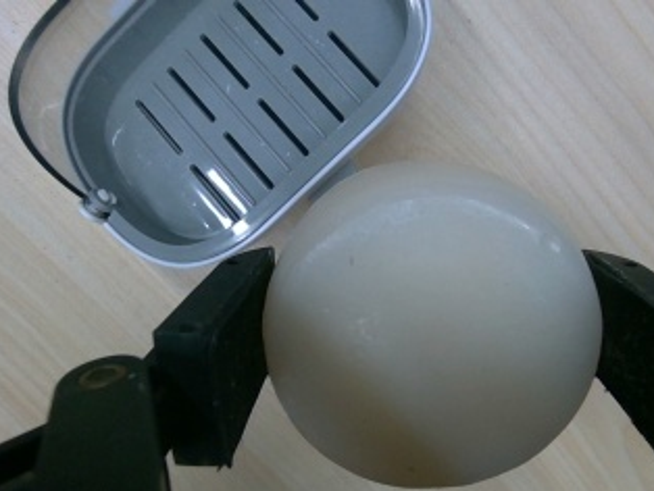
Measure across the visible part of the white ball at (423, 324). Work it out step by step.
Actual size ≈ 6.1 cm
Edges: (265, 324), (600, 324)
Apparent size = 600 − 265 = 335 px
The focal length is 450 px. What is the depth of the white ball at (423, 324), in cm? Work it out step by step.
Distance = focal length × actual size ÷ apparent size = 450 × 6.1 ÷ 335 = 8.2 cm
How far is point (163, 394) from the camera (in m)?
0.067
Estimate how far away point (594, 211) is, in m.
0.200
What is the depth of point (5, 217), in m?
0.191
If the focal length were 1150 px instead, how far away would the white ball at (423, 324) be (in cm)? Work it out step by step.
Distance = focal length × actual size ÷ apparent size = 1150 × 6.1 ÷ 335 = 20.9 cm
